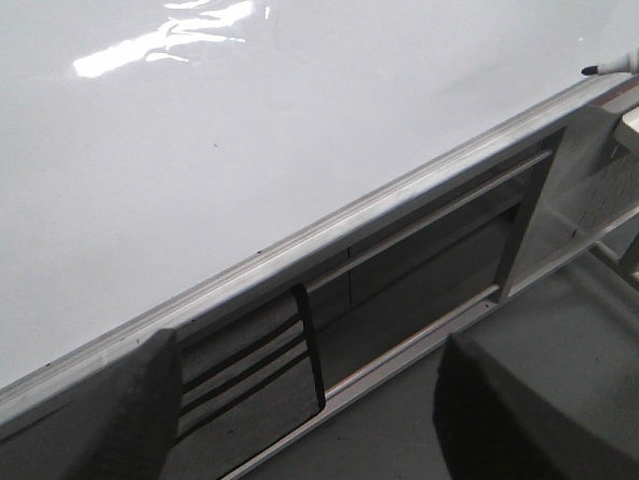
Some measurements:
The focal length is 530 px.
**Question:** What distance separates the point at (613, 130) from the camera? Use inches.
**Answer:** 23.5

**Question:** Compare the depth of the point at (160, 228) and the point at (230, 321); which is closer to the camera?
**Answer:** point at (160, 228)

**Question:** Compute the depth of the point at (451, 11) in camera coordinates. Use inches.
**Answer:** 14.0

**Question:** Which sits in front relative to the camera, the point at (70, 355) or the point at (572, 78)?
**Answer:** point at (70, 355)

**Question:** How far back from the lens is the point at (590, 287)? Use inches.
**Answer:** 49.4

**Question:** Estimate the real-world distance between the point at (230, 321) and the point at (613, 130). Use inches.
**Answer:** 18.5

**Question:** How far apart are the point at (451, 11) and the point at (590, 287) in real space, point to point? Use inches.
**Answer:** 42.5

